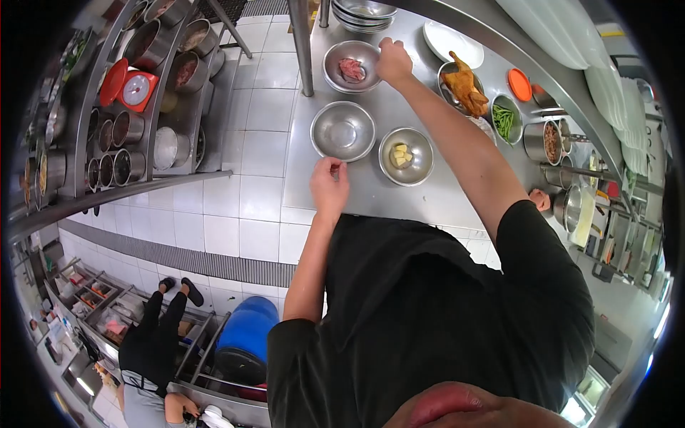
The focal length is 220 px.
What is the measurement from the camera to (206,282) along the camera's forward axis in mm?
1526

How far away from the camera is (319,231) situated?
459mm

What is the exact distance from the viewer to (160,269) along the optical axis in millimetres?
1464

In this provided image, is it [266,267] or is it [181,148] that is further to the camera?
[266,267]

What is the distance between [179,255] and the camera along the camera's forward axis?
1460 millimetres

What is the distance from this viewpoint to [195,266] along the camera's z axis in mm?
1487

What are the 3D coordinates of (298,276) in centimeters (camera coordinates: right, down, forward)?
(-9.6, 11.7, 45.5)

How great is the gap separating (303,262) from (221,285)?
4.944 feet

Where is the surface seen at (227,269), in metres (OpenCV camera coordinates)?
(-0.925, 0.382, 1.544)

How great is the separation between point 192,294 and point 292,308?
5.528 feet

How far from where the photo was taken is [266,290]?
5.239ft

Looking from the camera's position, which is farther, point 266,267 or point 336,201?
point 266,267

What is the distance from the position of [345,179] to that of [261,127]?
1.10 m

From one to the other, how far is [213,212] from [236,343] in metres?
0.92

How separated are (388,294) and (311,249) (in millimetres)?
237

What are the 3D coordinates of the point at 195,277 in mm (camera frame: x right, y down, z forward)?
(-1263, 482, 1520)

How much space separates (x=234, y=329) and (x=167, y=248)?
981mm

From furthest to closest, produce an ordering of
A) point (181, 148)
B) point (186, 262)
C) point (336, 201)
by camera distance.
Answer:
point (186, 262), point (181, 148), point (336, 201)

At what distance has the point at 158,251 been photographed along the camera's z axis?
1421mm

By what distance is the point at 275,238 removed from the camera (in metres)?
1.51

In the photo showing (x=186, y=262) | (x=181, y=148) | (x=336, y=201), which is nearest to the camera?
(x=336, y=201)

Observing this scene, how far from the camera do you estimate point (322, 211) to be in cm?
45.5
